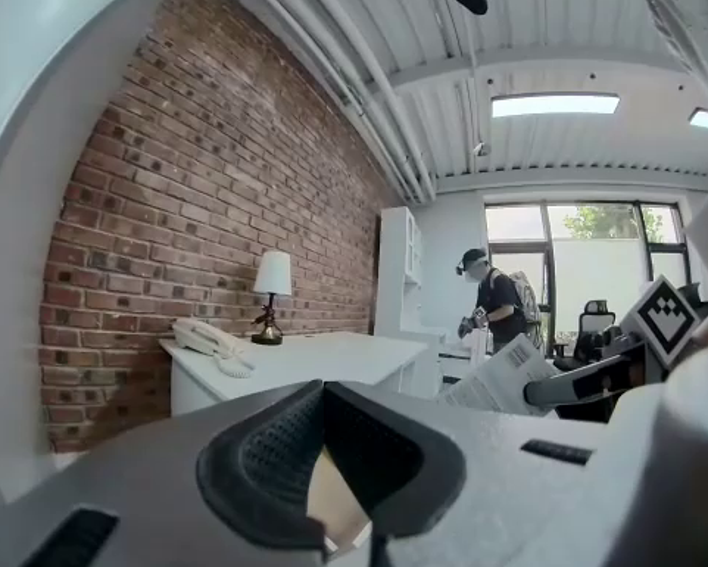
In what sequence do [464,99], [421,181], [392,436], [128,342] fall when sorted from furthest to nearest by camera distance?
[421,181]
[464,99]
[128,342]
[392,436]

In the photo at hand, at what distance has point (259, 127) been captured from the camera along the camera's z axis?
871mm

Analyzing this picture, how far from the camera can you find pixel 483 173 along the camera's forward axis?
275.5 centimetres

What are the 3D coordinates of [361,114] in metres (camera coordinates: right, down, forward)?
(0.102, -1.381, 1.562)

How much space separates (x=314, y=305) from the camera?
4.309 feet

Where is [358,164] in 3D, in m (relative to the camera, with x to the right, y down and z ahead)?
(0.061, -1.045, 1.817)

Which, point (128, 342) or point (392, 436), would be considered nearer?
point (392, 436)

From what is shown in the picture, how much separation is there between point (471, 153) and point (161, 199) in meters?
3.125

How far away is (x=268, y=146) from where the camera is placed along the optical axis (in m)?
0.931

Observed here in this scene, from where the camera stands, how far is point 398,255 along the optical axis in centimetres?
199.3

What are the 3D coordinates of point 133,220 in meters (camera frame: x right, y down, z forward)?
(-0.662, -0.193, 0.462)

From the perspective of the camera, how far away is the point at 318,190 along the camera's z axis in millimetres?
1318

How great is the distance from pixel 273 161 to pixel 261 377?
39.11 inches

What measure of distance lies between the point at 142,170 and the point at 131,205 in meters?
0.125

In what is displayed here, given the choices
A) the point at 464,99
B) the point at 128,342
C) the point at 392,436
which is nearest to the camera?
the point at 392,436

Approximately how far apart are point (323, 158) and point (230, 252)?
951 mm

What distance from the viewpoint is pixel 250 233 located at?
0.886 metres

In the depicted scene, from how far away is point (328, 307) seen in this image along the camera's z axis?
1460 millimetres

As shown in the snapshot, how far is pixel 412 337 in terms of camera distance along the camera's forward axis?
1846 millimetres

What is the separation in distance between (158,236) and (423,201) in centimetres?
307.0

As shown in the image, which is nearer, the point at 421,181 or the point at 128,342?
the point at 128,342

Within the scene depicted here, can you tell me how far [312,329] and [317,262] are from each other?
1.323ft

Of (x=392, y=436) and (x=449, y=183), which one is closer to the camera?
(x=392, y=436)
